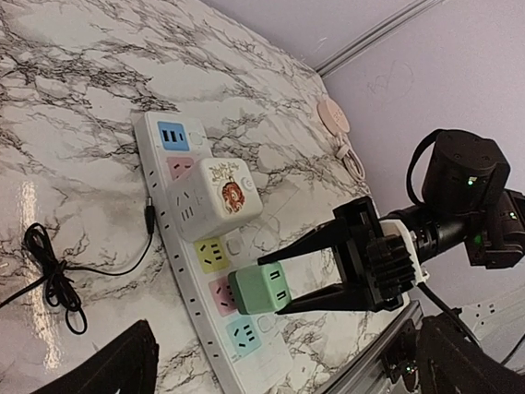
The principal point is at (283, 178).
Tell me the x, y, z offset in centimeters from the gripper's fingertips to the green plug, along camera axes x right, y down, z forward.
-2.0, 3.6, 14.9
Using the camera's axis convention (x right, y down, z forward), give the vector in centimeters that goes from the gripper's fingertips to the white power strip.
-3.5, 10.1, 16.2
